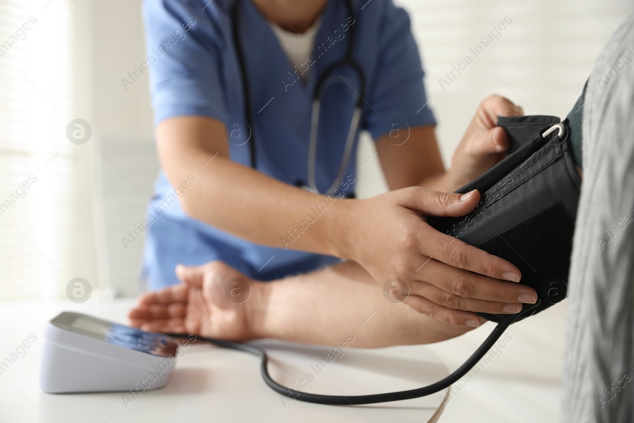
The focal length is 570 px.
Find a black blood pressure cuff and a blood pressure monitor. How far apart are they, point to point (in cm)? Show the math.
Black blood pressure cuff: at (526, 207), depth: about 46.5 cm
Blood pressure monitor: at (103, 356), depth: about 52.0 cm
Offset across the image: about 39.3 cm
Depth offset = 52.0 - 46.5 = 5.5 cm
Straight-line distance = sqrt(offset across the image^2 + depth offset^2) = sqrt(39.3^2 + 5.5^2) = 39.7 cm
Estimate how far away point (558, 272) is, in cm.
48.2
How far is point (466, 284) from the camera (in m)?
0.50
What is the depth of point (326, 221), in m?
0.58
